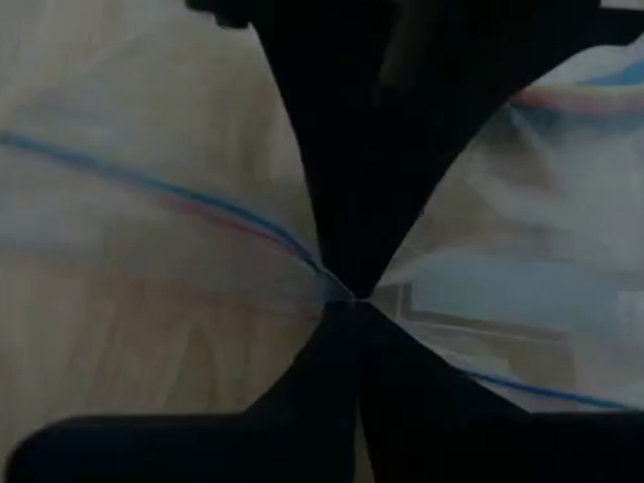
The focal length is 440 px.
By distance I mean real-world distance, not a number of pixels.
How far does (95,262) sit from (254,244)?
0.040 metres

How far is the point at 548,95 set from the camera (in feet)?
0.521

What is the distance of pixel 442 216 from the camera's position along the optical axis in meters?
0.129

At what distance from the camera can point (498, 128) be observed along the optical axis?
0.489 ft

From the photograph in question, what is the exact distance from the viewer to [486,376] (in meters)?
0.106

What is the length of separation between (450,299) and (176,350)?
0.229ft

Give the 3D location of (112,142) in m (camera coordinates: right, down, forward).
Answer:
(-0.061, -0.029, 0.126)

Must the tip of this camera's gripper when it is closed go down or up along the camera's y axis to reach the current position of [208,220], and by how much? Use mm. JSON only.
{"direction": "up", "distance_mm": 26}

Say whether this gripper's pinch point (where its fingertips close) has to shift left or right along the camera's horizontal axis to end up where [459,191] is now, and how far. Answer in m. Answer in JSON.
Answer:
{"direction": "right", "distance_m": 0.033}

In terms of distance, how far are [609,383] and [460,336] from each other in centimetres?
4.0

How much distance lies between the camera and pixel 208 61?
146 millimetres

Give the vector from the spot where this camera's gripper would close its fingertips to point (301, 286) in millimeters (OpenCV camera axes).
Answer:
(-15, -8, 3)

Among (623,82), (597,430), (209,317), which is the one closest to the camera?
(597,430)

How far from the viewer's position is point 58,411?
0.302 feet

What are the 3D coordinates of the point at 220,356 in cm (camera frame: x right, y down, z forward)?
(-2.4, 2.7, 10.2)

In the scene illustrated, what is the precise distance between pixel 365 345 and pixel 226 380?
37 millimetres

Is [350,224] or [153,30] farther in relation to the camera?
[153,30]

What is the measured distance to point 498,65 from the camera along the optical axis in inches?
2.79

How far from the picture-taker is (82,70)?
138 mm

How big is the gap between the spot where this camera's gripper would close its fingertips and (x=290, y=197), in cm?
4.1

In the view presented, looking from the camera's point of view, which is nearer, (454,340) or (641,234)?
(454,340)

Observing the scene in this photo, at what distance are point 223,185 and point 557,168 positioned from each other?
10.9 centimetres

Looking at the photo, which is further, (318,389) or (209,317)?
(209,317)

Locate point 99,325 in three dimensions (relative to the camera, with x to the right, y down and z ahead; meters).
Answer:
(-0.053, 0.020, 0.102)

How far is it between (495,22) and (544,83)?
0.112 meters

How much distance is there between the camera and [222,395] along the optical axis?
3.85 inches

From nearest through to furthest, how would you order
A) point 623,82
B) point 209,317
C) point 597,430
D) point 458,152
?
point 597,430 → point 458,152 → point 209,317 → point 623,82
